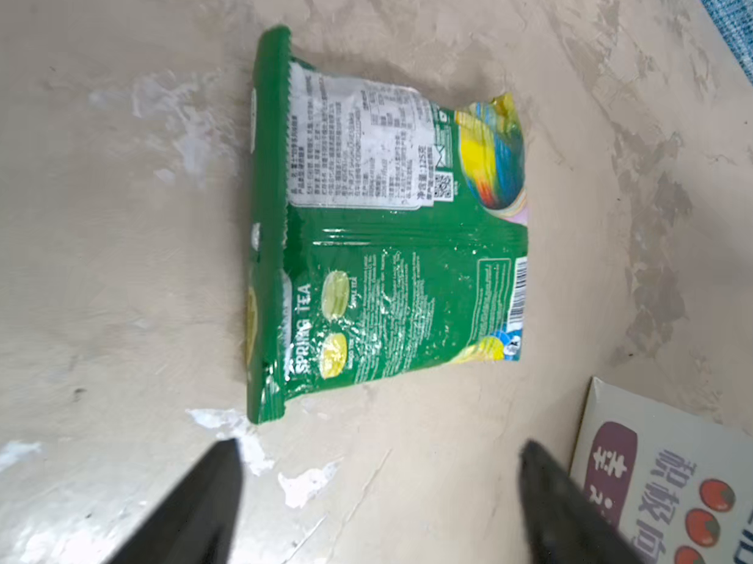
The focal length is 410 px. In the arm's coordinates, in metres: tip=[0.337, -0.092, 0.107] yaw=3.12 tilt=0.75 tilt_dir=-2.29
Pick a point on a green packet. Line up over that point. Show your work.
Green packet: at (389, 190)
Spot straight below the gripper: (280, 392)
Error right in the picture ≈ 0.039 m
Error up in the picture ≈ 0.071 m
Picture right, in the arm's axes = (cos(yaw), sin(yaw)) = (cos(3.12), sin(3.12)) = (-1.000, 0.022)
Picture up, in the arm's axes = (-sin(yaw), cos(yaw)) = (-0.022, -1.000)
Move = error right × picture right + error up × picture up = 0.039 × (-1.000, 0.022) + 0.071 × (-0.022, -1.000) = (-0.041, -0.070) m
Goal = tip + move = (0.337, -0.092) + (-0.041, -0.070) = (0.296, -0.162) m
Length of the move = √((-0.041)² + (-0.070)²) = 0.081 m
Lined up before moving (within 0.02 m)? 0.081 ≥ 0.02, so no
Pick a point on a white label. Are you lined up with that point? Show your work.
White label: at (361, 137)
Spot straight below the gripper: (280, 392)
Error right in the picture ≈ 0.027 m
Error up in the picture ≈ 0.090 m
Picture right, in the arm's axes = (cos(yaw), sin(yaw)) = (cos(3.12), sin(3.12)) = (-1.000, 0.022)
Picture up, in the arm's axes = (-sin(yaw), cos(yaw)) = (-0.022, -1.000)
Move = error right × picture right + error up × picture up = 0.027 × (-1.000, 0.022) + 0.090 × (-0.022, -1.000) = (-0.029, -0.089) m
Goal = tip + move = (0.337, -0.092) + (-0.029, -0.089) = (0.308, -0.181) m
Length of the move = √((-0.029)² + (-0.089)²) = 0.094 m
Lined up (within 0.02 m)? 0.094 ≥ 0.02, so no
